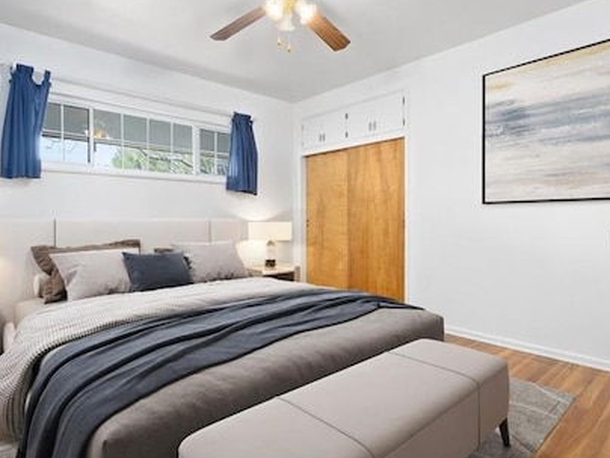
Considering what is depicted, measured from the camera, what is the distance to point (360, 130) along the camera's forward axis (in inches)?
181

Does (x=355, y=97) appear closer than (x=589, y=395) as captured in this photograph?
No

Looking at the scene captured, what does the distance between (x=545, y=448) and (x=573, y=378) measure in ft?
3.50

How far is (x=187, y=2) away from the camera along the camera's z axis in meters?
2.88

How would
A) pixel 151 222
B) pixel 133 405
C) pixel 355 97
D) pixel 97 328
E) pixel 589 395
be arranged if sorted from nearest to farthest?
pixel 133 405 < pixel 97 328 < pixel 589 395 < pixel 151 222 < pixel 355 97

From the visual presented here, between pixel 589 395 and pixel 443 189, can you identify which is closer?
pixel 589 395

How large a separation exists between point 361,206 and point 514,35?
2180 millimetres

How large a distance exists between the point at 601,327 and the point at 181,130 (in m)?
4.25

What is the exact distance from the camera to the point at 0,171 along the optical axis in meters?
3.18

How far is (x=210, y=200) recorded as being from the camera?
14.9 feet

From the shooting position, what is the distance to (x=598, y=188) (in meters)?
2.88

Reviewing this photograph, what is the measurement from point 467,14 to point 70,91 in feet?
11.5

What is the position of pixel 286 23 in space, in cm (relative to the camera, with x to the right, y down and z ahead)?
(-12, -130, 248)

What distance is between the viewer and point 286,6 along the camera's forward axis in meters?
2.42

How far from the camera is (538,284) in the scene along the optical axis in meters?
3.22

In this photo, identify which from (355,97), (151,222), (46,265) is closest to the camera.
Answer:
(46,265)

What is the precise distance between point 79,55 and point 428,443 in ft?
13.5

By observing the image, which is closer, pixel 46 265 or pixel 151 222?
pixel 46 265

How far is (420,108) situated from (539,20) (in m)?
1.18

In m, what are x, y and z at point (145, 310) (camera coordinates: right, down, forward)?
(-0.88, 0.45, 2.15)

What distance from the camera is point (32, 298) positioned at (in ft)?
10.2

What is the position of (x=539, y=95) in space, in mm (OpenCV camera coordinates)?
(1884, -1068, 3171)

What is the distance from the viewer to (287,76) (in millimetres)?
4400
